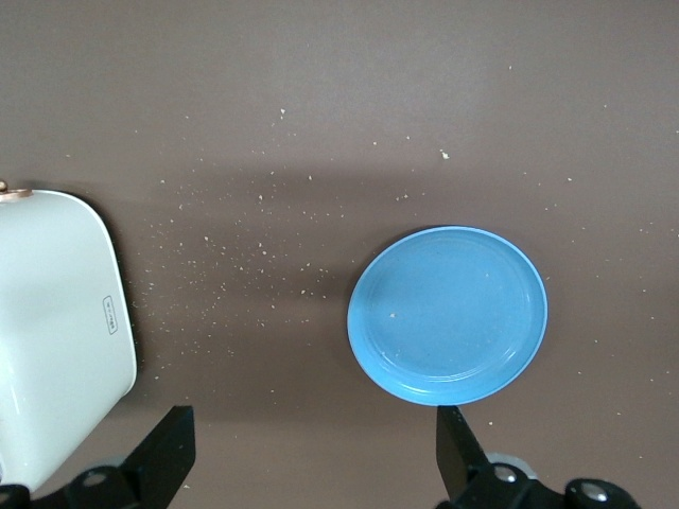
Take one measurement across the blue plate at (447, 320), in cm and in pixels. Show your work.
True size ~ 19.8 cm
Edge pixels: (348, 316), (546, 316)
Size in pixels = 546 - 348 = 198 px
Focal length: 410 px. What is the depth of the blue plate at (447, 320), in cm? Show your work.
Distance from the camera = focal length * true size / size in pixels = 410 * 19.8 / 198 = 41.0 cm
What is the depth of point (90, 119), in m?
0.38
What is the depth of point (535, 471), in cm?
49.5
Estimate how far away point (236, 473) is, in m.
0.50
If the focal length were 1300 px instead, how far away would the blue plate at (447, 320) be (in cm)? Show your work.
Distance from the camera = focal length * true size / size in pixels = 1300 * 19.8 / 198 = 130.0 cm
